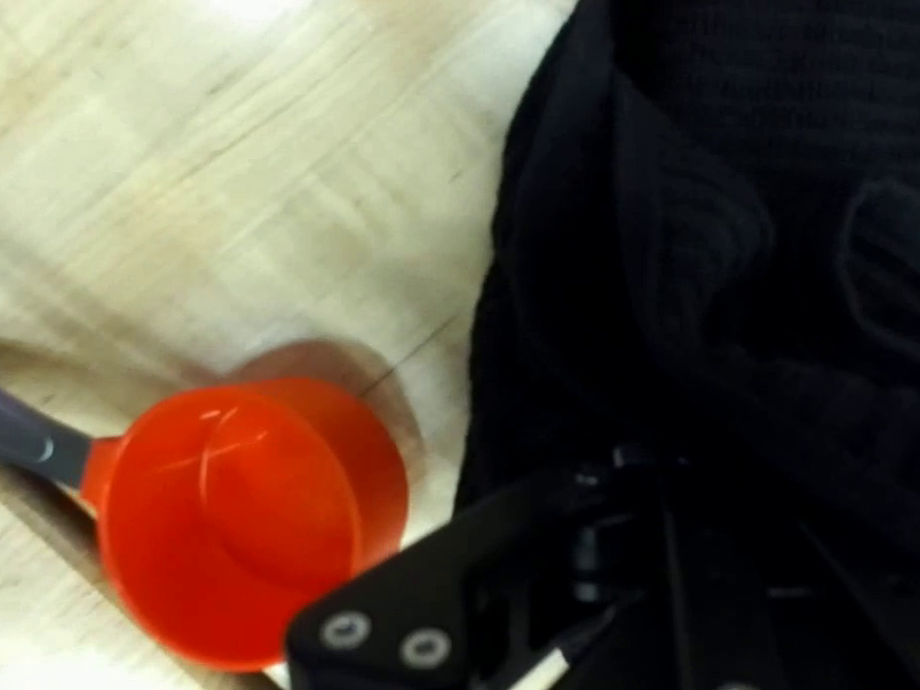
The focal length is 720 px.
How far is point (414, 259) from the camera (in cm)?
19.1
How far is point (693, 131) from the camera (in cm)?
18.2
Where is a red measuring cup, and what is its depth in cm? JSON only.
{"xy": [243, 490], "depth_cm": 19.2}
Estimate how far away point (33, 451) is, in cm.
16.5
